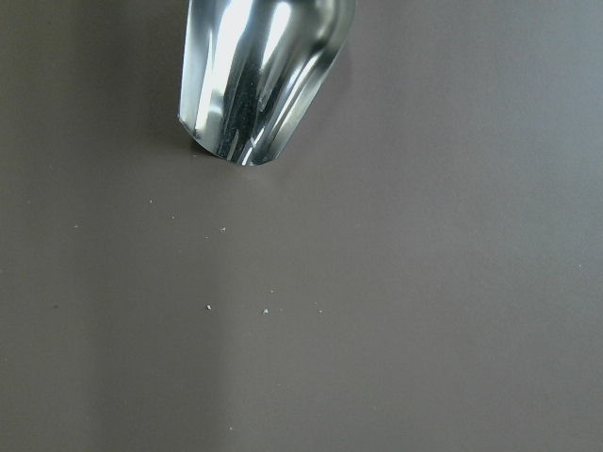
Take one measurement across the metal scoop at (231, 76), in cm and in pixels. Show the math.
Physical size ≈ 8.7 cm
Edge pixels: (182, 72), (321, 84)
Size in the image = sqrt((321 - 182)^2 + (84 - 72)^2) = 140 px
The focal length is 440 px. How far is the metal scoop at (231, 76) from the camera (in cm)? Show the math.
Depth = focal length * physical size / size in the image = 440 * 8.7 / 140 = 27.3 cm
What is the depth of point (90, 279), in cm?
30.4
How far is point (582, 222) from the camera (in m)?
0.303
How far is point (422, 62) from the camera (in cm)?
29.8
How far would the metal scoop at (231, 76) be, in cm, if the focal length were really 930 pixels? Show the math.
Depth = focal length * physical size / size in the image = 930 * 8.7 / 140 = 57.8 cm
